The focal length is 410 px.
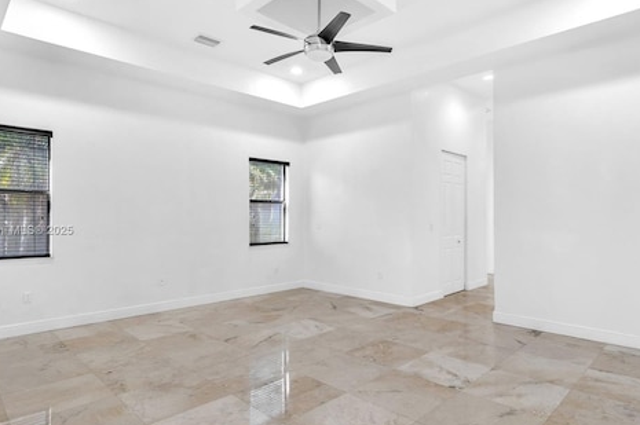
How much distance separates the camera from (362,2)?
380 centimetres

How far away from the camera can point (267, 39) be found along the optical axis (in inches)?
207

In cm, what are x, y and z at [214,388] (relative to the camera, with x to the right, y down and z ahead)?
(-84, 141, 323)

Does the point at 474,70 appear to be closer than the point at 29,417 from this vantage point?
No

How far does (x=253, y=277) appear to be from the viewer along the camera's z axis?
6.91 m

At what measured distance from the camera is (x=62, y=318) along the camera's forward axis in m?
4.97

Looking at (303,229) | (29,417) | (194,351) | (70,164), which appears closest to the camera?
(29,417)

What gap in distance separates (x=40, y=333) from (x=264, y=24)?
4339mm

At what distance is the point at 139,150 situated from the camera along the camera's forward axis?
18.7ft

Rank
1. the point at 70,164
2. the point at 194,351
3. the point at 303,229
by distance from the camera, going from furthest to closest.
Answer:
1. the point at 303,229
2. the point at 70,164
3. the point at 194,351

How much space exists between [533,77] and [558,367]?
3.31 m

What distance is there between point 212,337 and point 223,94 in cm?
359

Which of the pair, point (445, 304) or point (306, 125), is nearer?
point (445, 304)

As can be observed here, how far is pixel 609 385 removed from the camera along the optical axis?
3135 mm

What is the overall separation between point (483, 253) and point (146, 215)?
6.03m

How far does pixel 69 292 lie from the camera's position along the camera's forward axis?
5.05 metres

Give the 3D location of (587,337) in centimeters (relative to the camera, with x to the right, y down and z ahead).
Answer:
(296, 139, 431)

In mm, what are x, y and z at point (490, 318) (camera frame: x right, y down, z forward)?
(2291, 1420, 5272)

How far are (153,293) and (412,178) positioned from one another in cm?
409

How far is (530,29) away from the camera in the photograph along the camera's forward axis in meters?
4.32

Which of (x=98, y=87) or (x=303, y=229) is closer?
(x=98, y=87)

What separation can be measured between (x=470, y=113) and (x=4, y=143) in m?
6.84

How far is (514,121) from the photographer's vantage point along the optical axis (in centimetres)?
499
